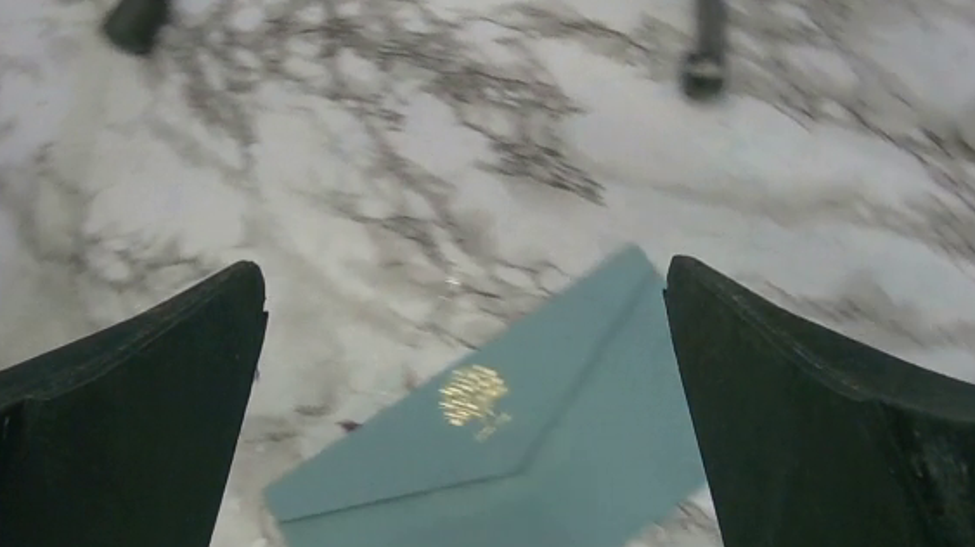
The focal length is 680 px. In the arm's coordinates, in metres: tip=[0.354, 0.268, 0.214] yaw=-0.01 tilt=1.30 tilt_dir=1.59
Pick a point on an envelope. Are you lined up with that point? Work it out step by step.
Envelope: pixel (518, 468)
Spot straight below the gripper: (528, 399)
Gap right in the picture: about -0.006 m
Gap up in the picture: about -0.030 m
Picture right, in the arm's axes = (cos(yaw), sin(yaw)) = (cos(-0.01), sin(-0.01)) = (1.000, -0.010)
Picture up, in the arm's axes = (-sin(yaw), cos(yaw)) = (0.010, 1.000)
Move = gap right * picture right + gap up * picture up = -0.006 * (1.000, -0.010) + (-0.030) * (0.010, 1.000) = (-0.006, -0.030) m
New position = tip + move = (0.354, 0.268) + (-0.006, -0.030) = (0.348, 0.238) m
Distance to move = sqrt((-0.006)^2 + (-0.030)^2) = 0.031 m
Lined up (within 0.02 m)? 0.031 >= 0.02, so no
